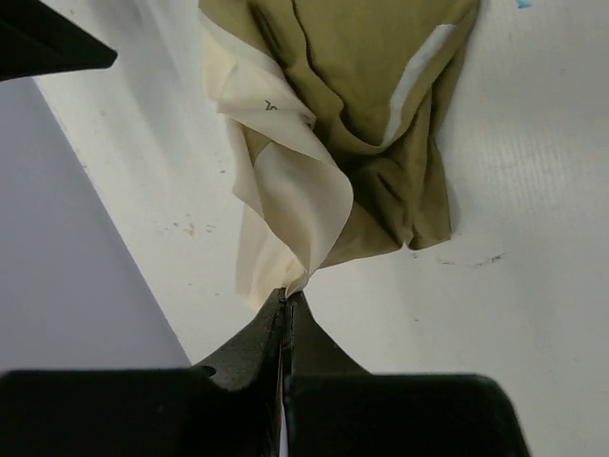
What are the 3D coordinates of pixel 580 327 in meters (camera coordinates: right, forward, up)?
(0.162, 0.220, -0.057)

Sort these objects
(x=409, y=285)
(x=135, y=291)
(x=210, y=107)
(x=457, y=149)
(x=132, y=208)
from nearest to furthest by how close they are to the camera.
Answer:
(x=457, y=149)
(x=409, y=285)
(x=210, y=107)
(x=132, y=208)
(x=135, y=291)

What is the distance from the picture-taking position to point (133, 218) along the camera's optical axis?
54.7cm

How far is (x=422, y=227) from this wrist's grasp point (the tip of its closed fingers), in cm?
11.6

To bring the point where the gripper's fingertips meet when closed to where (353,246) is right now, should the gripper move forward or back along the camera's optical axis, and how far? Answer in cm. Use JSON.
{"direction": "forward", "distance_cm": 9.9}

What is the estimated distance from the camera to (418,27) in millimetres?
194

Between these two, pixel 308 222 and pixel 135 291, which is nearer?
pixel 308 222

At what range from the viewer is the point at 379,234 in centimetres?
25.2

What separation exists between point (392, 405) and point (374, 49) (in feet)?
0.724

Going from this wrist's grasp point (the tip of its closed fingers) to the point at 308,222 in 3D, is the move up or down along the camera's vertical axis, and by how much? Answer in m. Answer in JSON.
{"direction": "up", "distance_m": 0.029}

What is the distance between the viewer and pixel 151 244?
1.808 ft

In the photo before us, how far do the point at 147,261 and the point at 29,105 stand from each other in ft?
0.953

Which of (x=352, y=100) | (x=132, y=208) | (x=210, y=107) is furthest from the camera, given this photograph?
(x=132, y=208)

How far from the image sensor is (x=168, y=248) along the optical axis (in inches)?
20.48

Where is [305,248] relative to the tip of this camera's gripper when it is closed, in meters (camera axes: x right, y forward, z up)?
(0.006, 0.012, 0.017)

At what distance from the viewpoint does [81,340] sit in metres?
0.592

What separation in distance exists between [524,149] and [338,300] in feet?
0.675

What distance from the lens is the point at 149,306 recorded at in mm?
673

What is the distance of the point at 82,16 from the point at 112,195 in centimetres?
24.8

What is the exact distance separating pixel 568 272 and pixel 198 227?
36.5 centimetres

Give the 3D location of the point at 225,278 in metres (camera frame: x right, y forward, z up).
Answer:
(-0.106, 0.460, -0.058)

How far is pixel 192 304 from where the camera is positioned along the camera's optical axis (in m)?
0.561

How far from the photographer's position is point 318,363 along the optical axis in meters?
0.077

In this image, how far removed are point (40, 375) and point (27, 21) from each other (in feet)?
1.016

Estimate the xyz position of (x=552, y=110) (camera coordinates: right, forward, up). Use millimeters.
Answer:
(117, 178, 59)

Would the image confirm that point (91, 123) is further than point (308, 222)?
Yes

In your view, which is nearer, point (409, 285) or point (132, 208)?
point (409, 285)
